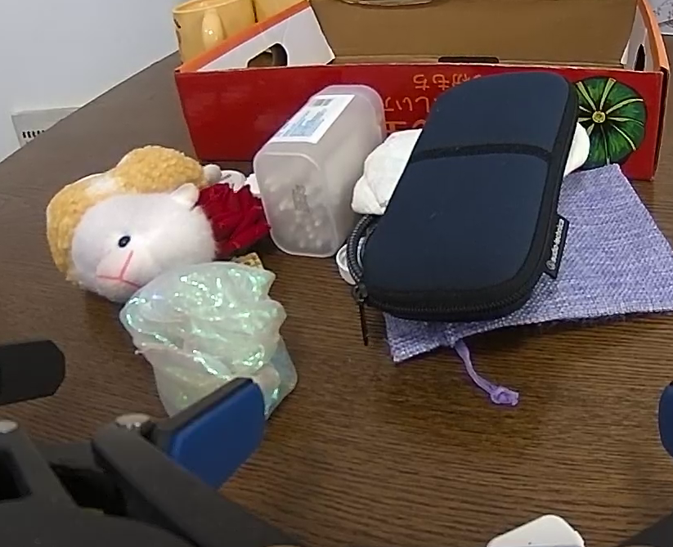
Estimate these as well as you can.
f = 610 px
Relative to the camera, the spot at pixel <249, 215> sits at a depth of 31.8 centimetres.
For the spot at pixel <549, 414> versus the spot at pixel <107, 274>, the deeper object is the spot at pixel <107, 274>.
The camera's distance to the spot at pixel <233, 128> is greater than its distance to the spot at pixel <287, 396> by 17.7 centimetres.
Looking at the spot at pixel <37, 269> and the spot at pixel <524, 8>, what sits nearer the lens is the spot at pixel <37, 269>.
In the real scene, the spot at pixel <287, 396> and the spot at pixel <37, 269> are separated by 22.5 centimetres, point to point.
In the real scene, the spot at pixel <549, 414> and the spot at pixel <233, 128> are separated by 30.3 centimetres, point to point.
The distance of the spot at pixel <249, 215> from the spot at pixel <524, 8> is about 35.2 centimetres.
